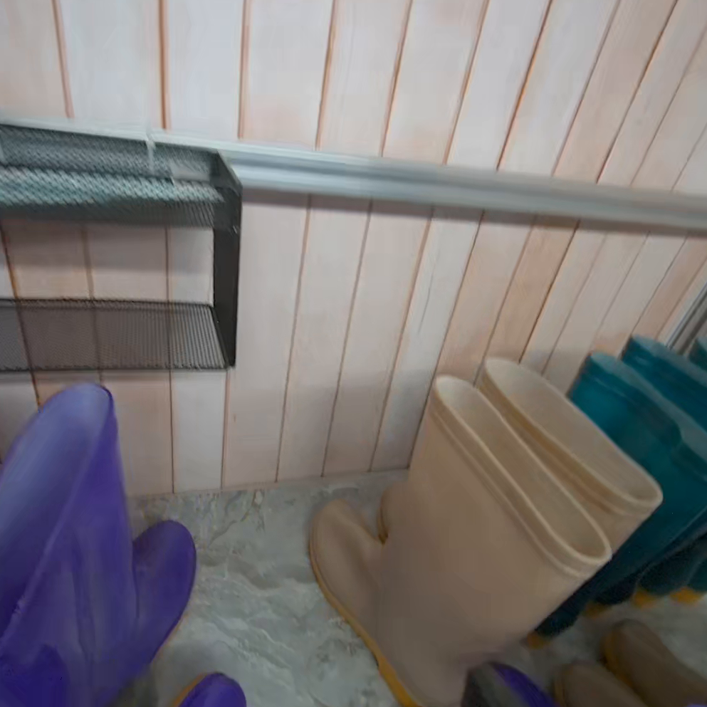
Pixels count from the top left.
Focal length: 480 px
If the arm jogs its gripper a bit to the right in the camera image, does that move it away from or toward the beige boot at [495, 545]? -> Toward.
If a tool sweeps the beige boot at [495, 545] leftward in the camera image, does the beige boot at [495, 545] get closer to the purple rain boot at [63, 601]? -> Yes.
